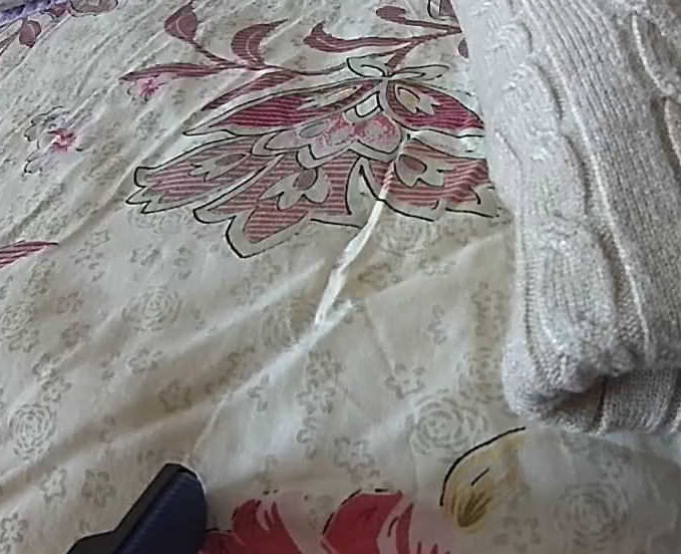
<question>Is point (207, 420) nearer than 30 cm to the camera or not? Yes or no?</question>
<answer>yes</answer>
<question>How far away from the viewer does point (670, 400) sit? No need to be exact.</question>
<answer>10 cm</answer>
<question>From point (671, 305), how far is point (480, 136)? No need to be exact.</question>
<answer>10 cm</answer>
<question>Could you estimate how far point (659, 290) is from the camera? No need to be exact.</question>
<answer>9 cm</answer>
<question>Give me the depth of point (383, 364). No need to be exact.</question>
<answer>13 cm</answer>
<question>So how far away from us is point (671, 305) in this picture? No need to be exact.</question>
<answer>9 cm</answer>
<question>From where this photo was taken, how far away is point (506, 527)? No need to be exact.</question>
<answer>10 cm</answer>
<question>I'd like the distance from the camera to point (480, 136). No need to be exact.</question>
<answer>17 cm</answer>
